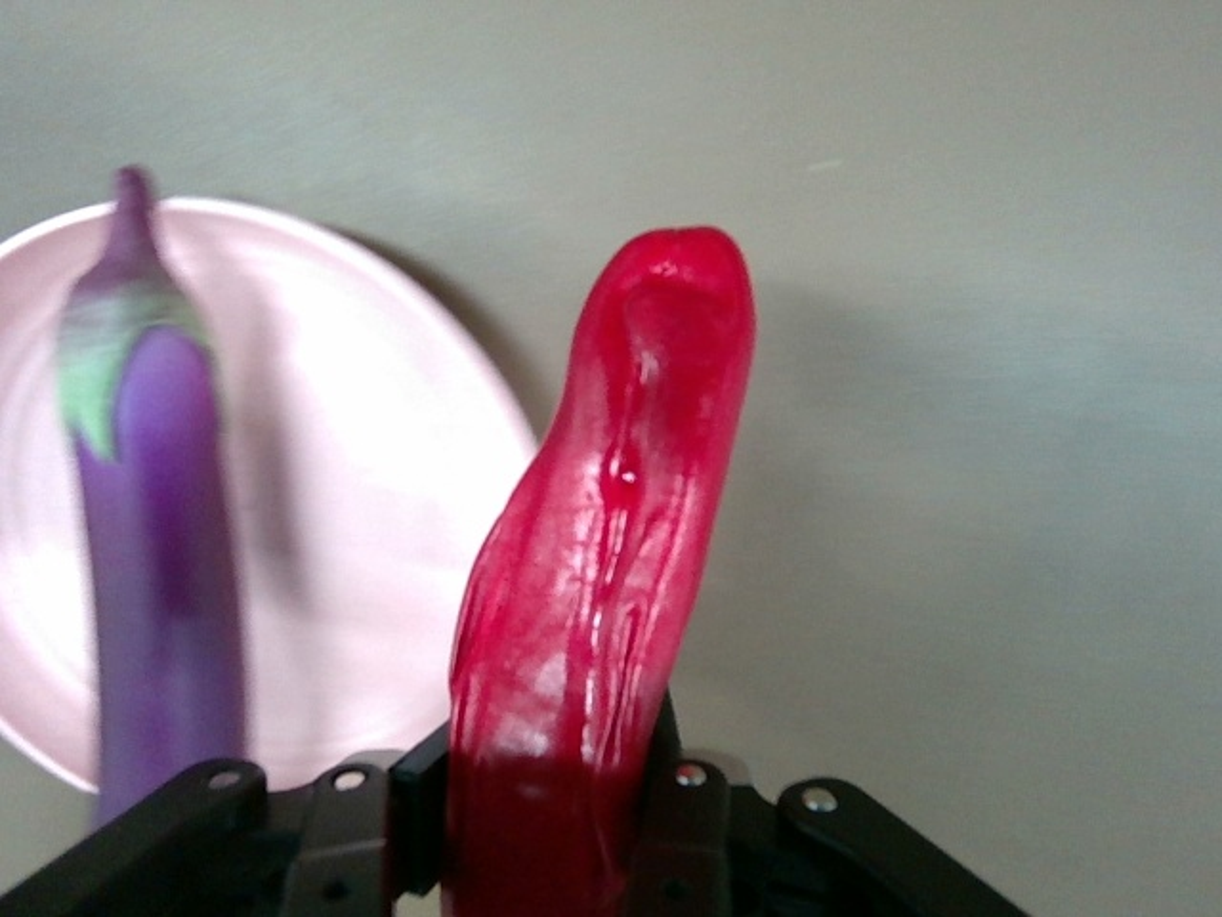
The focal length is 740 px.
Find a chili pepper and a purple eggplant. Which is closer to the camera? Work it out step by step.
Chili pepper: at (579, 600), depth ≈ 11.1 cm
Purple eggplant: at (138, 373), depth ≈ 18.8 cm
Depths: 11.1 < 18.8
Closer to the camera: chili pepper
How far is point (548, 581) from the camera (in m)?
0.112
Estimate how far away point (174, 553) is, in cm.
19.9
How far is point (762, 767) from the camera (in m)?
0.257
